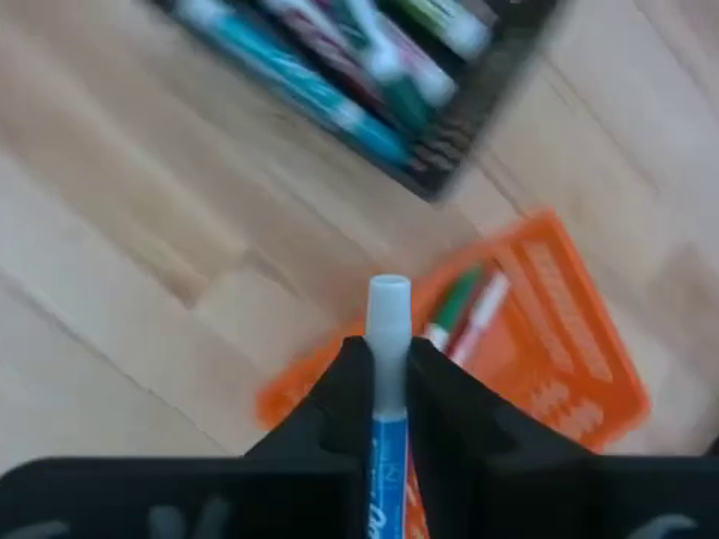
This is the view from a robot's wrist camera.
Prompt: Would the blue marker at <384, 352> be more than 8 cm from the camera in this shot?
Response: Yes.

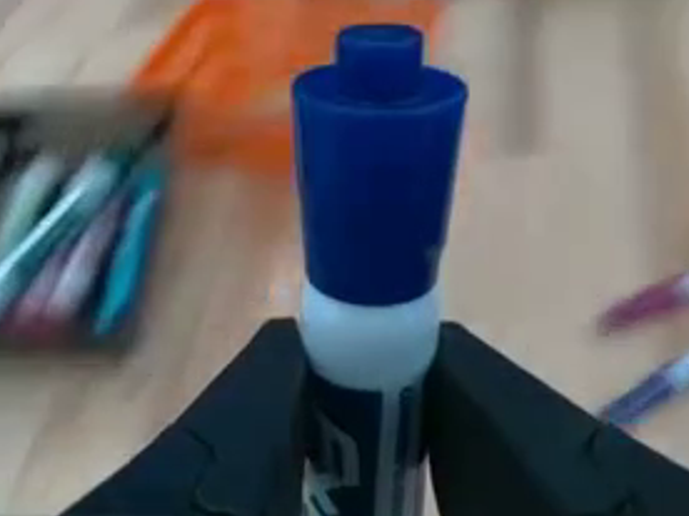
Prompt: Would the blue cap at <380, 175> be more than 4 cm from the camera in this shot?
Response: Yes.

